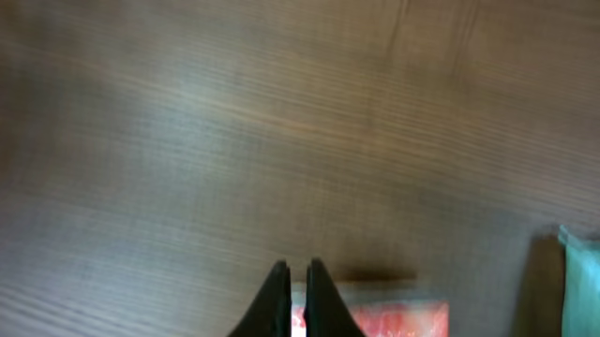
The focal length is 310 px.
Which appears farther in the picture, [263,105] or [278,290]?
[263,105]

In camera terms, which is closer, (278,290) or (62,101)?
(278,290)

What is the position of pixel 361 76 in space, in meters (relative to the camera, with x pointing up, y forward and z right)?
(0.050, 0.164, 0.033)

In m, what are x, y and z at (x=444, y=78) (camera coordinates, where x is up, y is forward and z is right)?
(0.049, 0.162, 0.077)

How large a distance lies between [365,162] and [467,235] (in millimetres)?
68

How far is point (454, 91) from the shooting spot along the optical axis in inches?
6.39

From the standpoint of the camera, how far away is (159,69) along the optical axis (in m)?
0.167

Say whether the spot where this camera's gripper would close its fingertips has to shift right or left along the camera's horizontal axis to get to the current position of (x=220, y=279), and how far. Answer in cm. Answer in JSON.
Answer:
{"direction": "left", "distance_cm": 4.3}

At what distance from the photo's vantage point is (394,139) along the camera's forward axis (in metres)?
0.163

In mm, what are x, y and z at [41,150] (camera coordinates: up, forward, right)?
(11, 169, -145)

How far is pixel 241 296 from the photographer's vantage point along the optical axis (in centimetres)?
16.6

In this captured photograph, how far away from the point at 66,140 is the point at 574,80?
27.9cm

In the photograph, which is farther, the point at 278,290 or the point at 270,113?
the point at 270,113

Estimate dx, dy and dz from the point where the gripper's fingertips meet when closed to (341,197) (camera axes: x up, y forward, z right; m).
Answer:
(0.019, 0.069, 0.023)

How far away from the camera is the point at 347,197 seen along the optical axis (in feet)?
0.538

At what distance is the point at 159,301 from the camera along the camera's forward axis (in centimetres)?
16.7

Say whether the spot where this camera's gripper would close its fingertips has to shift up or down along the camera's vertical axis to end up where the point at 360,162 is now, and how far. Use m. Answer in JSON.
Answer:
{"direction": "up", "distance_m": 0.037}

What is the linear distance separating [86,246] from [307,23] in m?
0.174

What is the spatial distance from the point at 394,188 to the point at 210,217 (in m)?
0.101

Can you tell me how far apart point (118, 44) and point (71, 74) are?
3.1 cm

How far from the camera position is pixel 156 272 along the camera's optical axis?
16.7 centimetres

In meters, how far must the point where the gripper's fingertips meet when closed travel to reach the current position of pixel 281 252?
0.071

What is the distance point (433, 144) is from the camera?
0.163 meters

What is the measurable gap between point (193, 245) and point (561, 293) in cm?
20.0

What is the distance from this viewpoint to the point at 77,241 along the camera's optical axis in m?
0.168
